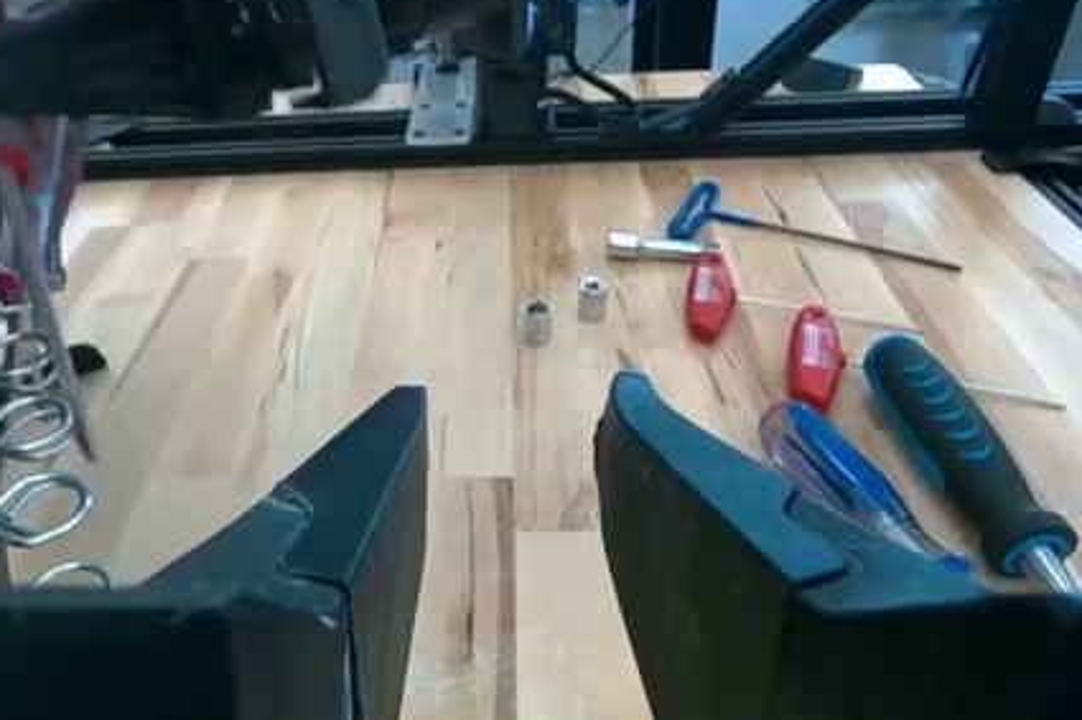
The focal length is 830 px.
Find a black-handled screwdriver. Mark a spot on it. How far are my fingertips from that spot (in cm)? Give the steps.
Where the fingertips would meet: pixel (518, 429), depth ≈ 11.0 cm
Black-handled screwdriver: pixel (948, 433), depth ≈ 34.5 cm
Ahead = object depth − fingertip depth = 34.5 − 11.0 = 23.5 cm
Right of the fingertips ≈ 20.3 cm
Down from the fingertips ≈ 4.4 cm
Total distance = √(ahead² + right² + down²) = √(23.5² + 20.3² + 4.4²) = 31.4 cm
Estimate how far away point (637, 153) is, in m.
0.64
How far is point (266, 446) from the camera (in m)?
0.41
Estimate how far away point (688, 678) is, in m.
0.08
